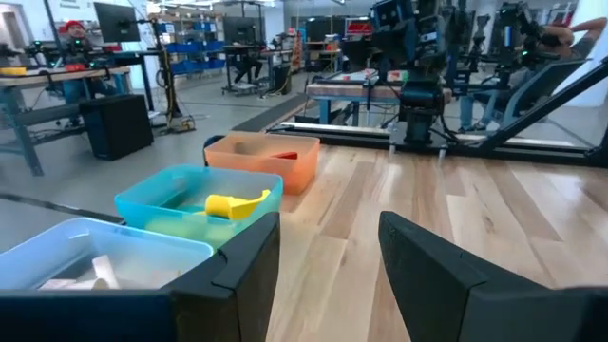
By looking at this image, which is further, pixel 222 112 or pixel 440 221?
pixel 222 112

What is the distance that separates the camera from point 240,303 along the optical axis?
0.061 m

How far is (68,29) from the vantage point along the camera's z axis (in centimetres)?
281.1

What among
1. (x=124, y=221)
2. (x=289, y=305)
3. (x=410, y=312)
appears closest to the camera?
(x=410, y=312)

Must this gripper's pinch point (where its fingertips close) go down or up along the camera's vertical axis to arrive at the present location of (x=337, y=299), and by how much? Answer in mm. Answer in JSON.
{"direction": "down", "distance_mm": 105}

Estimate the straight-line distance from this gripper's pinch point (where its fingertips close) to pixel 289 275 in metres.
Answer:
0.245

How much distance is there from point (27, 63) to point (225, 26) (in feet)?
7.567

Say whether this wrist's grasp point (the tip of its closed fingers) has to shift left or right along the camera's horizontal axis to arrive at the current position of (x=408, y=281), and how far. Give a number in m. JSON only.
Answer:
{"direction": "right", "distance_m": 0.018}

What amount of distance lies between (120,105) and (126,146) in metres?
0.420

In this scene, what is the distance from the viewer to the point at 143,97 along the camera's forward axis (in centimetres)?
331.6

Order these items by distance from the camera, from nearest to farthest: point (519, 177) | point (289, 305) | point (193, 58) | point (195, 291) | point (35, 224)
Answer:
point (195, 291), point (289, 305), point (519, 177), point (35, 224), point (193, 58)

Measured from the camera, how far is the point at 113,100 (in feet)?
10.045

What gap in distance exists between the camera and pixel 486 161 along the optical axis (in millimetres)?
639

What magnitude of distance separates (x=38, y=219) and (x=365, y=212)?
2.486 metres

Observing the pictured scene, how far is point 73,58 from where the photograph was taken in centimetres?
281.6

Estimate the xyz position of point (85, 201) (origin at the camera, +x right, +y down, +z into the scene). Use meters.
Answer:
(-1.647, 0.209, 2.270)

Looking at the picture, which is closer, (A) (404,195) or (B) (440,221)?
(B) (440,221)

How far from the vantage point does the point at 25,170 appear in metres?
2.842

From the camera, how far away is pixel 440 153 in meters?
0.664

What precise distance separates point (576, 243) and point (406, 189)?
22.9 centimetres

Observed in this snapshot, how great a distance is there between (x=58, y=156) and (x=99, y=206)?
5.038 ft

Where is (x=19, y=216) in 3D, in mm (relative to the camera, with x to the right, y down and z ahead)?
(-1986, 293, 2109)

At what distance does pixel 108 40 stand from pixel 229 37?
68.27 inches

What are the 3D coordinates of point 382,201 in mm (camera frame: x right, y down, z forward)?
(120, 44, 487)

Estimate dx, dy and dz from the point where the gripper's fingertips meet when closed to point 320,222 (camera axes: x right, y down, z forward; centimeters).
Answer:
(1.0, 4.9, 32.2)

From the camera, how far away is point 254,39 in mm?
4552

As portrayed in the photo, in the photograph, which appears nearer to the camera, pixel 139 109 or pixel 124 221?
pixel 124 221
